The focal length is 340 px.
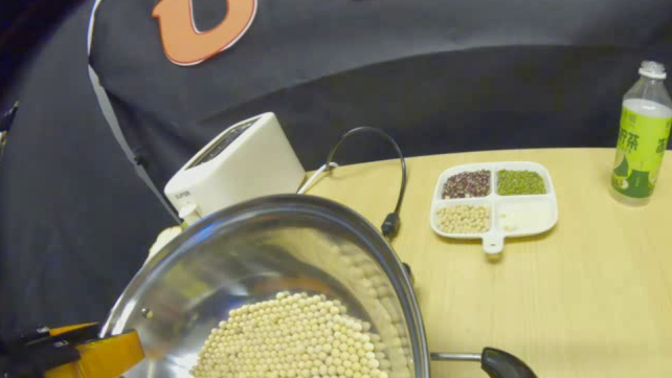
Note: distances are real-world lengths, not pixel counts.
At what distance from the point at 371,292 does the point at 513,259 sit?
0.714 ft

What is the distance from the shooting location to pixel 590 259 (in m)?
0.271

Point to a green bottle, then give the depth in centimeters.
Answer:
[642,136], 25.6 centimeters

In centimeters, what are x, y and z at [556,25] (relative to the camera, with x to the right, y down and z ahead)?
(32.4, -35.4, 43.1)

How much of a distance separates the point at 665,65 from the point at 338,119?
0.654 meters

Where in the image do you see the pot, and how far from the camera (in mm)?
(265, 369), 200 mm

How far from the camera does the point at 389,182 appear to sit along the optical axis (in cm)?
53.2

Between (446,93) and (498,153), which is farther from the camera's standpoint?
(446,93)

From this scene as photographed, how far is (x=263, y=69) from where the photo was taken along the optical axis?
650mm

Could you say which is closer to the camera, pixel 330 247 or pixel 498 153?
pixel 330 247

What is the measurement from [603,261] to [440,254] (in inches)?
7.48

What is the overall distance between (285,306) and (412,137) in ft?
1.639

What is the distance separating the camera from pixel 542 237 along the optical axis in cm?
32.5

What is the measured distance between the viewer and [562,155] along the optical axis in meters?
0.448

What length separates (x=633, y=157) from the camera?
0.905 feet

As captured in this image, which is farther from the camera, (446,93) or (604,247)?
(446,93)

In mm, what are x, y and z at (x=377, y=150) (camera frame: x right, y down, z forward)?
(79, -88, 671)

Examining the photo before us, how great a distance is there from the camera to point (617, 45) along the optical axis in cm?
39.7

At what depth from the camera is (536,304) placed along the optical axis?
258 mm
